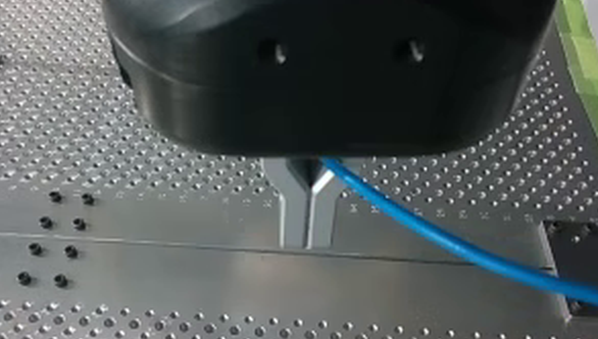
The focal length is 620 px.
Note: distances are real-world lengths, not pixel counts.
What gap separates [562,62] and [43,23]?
0.617m

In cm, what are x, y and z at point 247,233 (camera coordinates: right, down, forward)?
(-4.6, 5.8, 55.0)

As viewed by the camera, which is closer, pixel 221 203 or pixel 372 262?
pixel 372 262

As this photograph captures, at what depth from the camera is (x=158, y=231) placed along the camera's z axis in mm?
544

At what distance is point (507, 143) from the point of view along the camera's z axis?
2.135ft

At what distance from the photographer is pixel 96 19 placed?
0.761 metres

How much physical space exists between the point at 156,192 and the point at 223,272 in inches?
4.38

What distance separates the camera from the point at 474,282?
53.1cm

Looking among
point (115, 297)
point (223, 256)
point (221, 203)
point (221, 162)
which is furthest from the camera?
point (221, 162)

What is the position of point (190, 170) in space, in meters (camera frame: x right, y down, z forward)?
(-0.105, 0.001, 0.598)

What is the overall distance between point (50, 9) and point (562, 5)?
65.2cm

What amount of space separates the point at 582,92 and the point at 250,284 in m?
0.446

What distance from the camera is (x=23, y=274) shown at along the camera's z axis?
50.1cm

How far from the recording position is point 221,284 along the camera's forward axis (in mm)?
511

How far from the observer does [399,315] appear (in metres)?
0.504

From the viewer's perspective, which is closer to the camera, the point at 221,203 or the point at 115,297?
the point at 115,297

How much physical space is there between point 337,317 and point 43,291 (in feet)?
0.794

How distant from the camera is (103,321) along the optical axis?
1.574 ft

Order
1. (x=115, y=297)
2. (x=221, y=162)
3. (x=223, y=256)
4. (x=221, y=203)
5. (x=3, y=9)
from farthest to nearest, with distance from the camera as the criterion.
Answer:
(x=3, y=9) → (x=221, y=162) → (x=221, y=203) → (x=223, y=256) → (x=115, y=297)

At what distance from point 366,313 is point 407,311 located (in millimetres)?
34

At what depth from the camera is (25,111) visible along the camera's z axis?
2.102ft

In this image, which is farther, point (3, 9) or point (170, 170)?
point (3, 9)

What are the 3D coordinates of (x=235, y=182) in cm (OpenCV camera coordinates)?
(-6.1, 1.3, 59.2)
